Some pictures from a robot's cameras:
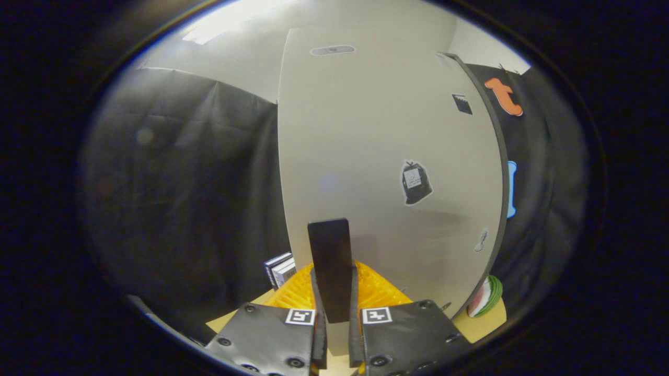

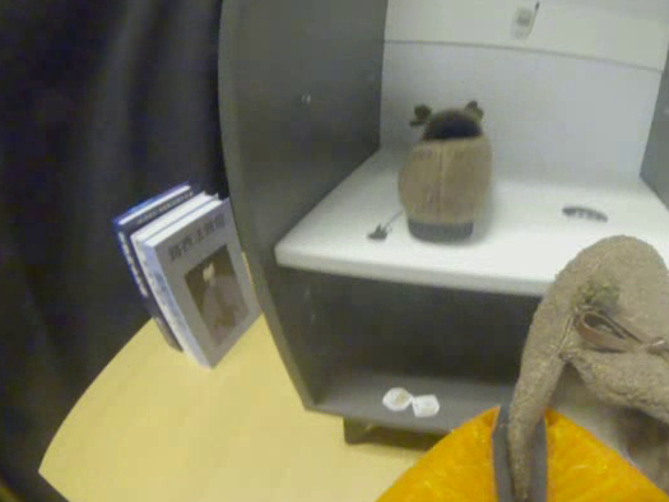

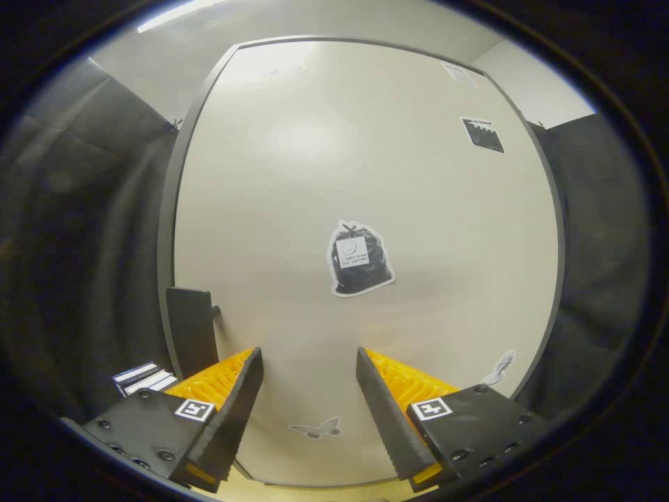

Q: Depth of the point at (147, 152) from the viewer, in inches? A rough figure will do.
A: 23
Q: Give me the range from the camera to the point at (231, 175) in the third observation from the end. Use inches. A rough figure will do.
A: 28
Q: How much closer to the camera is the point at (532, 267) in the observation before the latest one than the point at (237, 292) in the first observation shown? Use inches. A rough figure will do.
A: 14
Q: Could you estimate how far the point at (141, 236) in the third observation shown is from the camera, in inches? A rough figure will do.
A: 23
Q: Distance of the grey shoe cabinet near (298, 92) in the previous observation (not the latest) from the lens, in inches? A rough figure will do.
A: 12
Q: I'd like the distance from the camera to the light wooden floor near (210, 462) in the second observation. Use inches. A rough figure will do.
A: 19
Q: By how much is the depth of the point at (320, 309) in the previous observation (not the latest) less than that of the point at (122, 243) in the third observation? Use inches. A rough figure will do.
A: 4
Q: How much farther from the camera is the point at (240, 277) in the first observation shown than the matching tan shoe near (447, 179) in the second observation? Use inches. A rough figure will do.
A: 15
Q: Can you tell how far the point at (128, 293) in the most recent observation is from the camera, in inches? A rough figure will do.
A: 20
